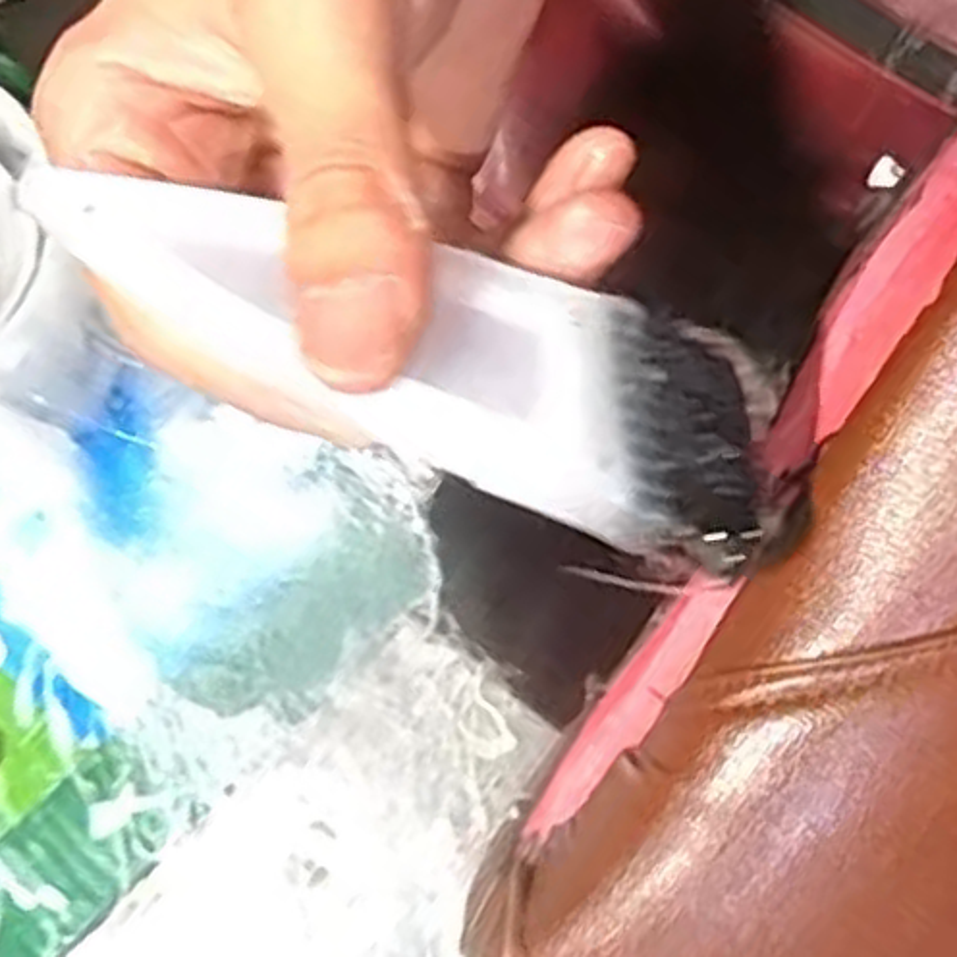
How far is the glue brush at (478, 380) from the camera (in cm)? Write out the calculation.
Edge pixels: (19, 199), (757, 473)
Physical size across the view ~ 13.4 cm
Size in the image = sqrt((757 - 19)**2 + (473 - 199)**2) = 787 px
Focal length ~ 1230 px
Distance = focal length * physical size / size in the image = 1230 * 13.4 / 787 = 20.9 cm
